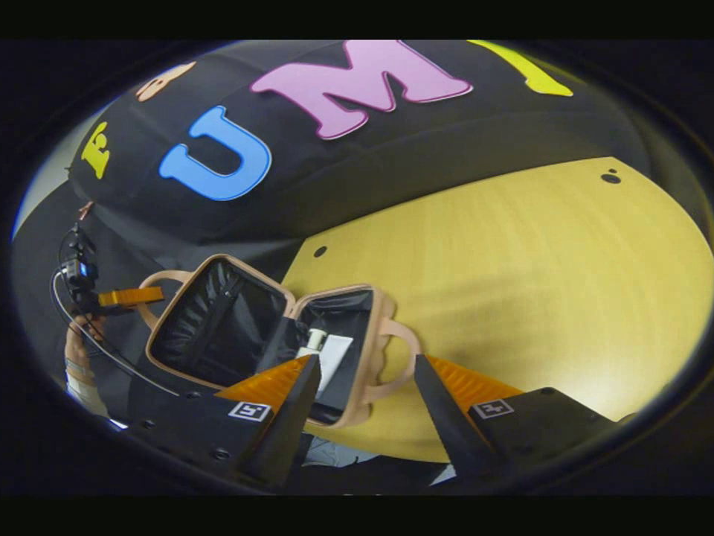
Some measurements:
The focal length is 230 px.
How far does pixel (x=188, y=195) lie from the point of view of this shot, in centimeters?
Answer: approximately 48.3 cm
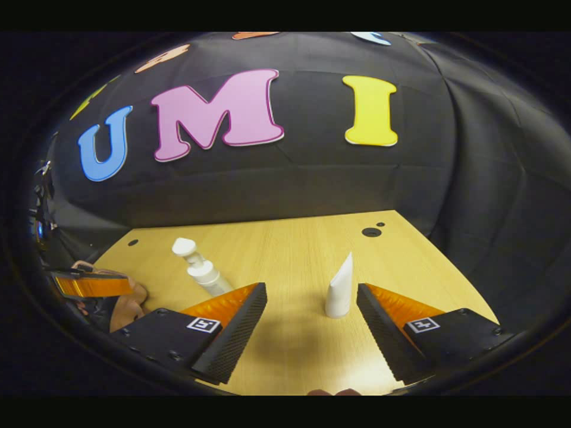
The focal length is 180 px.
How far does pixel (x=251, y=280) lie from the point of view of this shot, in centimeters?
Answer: approximately 35.8 cm
